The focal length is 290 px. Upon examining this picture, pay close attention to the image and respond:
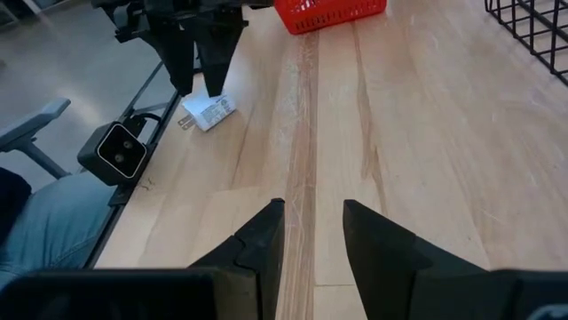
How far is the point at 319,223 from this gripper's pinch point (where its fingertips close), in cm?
9.2

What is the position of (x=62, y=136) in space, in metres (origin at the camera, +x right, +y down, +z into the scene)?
(-1.732, -0.200, 2.229)

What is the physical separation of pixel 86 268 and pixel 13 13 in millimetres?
5836

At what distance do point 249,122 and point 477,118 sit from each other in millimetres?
198

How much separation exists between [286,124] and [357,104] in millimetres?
68

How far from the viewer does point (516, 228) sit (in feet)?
0.515

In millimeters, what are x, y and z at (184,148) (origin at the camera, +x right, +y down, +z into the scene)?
(-105, -14, 303)

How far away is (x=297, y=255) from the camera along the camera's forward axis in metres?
0.188

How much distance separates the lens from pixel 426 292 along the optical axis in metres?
0.054

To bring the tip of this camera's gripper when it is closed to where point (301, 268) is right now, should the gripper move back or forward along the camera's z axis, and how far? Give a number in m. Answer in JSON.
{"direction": "forward", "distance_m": 0.072}

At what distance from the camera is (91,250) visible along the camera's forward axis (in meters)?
0.250

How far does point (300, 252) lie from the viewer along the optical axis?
18.9cm

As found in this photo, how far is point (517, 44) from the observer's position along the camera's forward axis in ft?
0.814

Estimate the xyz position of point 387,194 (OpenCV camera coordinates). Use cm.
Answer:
(7.0, 2.2, 19.5)

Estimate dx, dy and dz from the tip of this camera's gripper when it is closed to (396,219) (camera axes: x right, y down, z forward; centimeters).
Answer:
(6.0, 1.8, 7.3)

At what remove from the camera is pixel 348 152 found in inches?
9.04

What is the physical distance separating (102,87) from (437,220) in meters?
3.120

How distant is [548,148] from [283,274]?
18.5 centimetres

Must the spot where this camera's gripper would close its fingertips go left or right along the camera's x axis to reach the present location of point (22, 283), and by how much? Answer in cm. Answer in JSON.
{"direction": "left", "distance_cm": 4.3}

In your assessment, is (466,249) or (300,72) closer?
(466,249)

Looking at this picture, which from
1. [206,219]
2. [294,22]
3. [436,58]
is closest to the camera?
[206,219]

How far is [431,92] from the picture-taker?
242 millimetres

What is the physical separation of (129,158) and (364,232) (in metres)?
0.269

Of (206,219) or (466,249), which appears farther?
(206,219)

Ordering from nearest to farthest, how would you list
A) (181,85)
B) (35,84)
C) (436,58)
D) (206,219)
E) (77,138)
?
(206,219)
(436,58)
(181,85)
(77,138)
(35,84)

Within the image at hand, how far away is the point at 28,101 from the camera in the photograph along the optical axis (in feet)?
9.619

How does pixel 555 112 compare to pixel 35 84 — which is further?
pixel 35 84
